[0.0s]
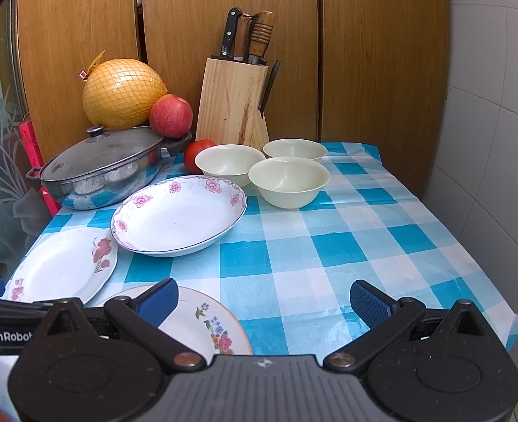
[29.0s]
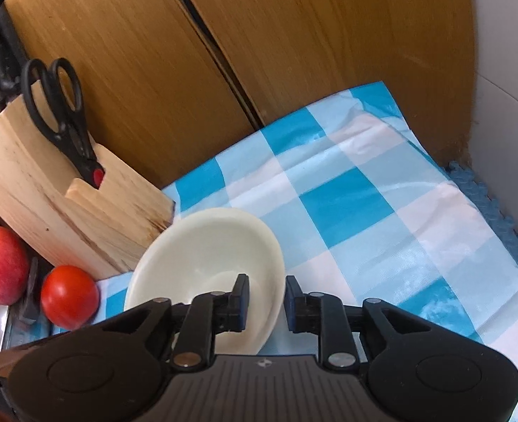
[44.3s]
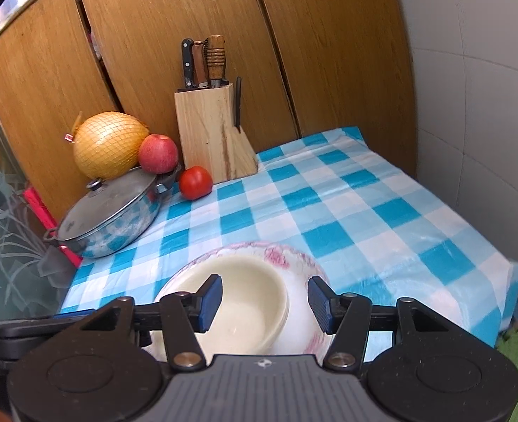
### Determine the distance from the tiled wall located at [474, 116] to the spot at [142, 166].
~29.1 inches

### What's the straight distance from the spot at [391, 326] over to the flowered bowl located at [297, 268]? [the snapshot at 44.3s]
~6.8 inches

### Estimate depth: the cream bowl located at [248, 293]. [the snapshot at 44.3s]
~9.3 inches

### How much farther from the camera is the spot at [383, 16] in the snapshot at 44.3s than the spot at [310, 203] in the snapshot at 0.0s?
3.6 inches

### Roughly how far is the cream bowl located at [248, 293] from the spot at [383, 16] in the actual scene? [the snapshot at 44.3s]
~27.8 inches

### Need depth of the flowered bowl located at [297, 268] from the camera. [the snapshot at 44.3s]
~10.0 inches

